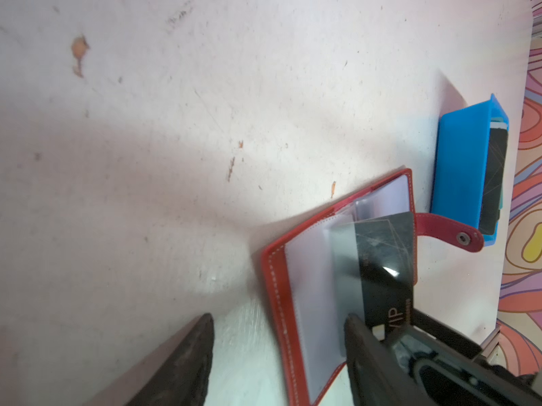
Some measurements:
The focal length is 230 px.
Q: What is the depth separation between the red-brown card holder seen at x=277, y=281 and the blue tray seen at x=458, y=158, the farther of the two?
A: It's 9.9 cm farther away.
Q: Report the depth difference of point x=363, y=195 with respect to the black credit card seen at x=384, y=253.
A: My estimate is 2.4 cm.
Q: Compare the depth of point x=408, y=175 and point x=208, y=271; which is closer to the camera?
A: That's point x=208, y=271.
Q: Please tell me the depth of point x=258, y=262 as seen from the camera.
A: Looks like 11.0 cm.
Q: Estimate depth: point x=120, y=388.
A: About 8.2 cm.
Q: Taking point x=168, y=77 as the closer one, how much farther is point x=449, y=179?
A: Just about 13.8 cm.
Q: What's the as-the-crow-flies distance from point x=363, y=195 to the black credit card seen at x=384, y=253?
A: Estimated: 4.0 cm.
